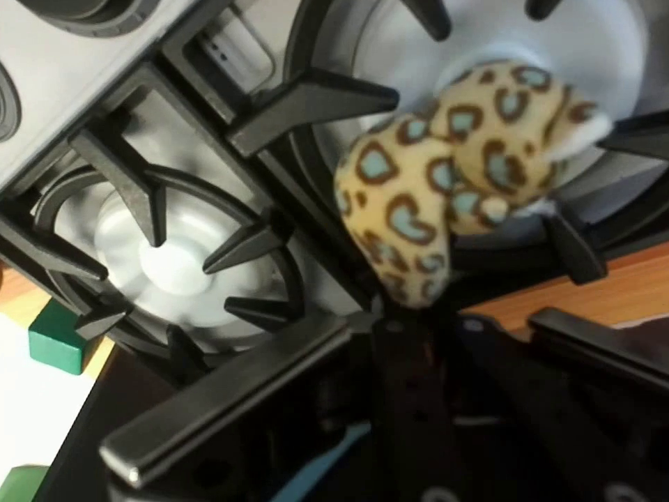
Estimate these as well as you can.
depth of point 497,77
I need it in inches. about 4.8 in
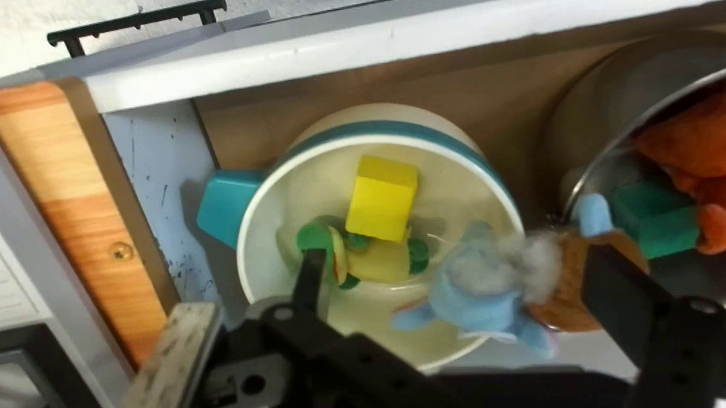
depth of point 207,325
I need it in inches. about 4.3 in
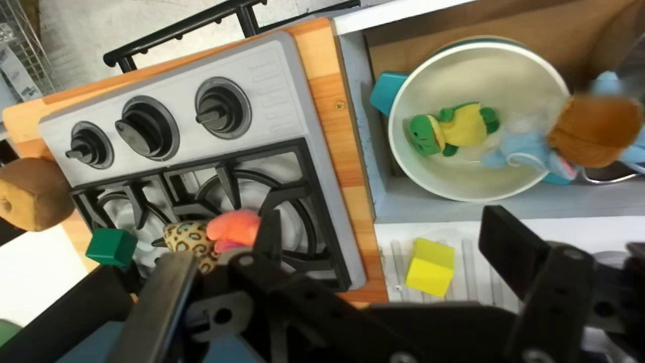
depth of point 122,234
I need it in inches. about 13.9 in
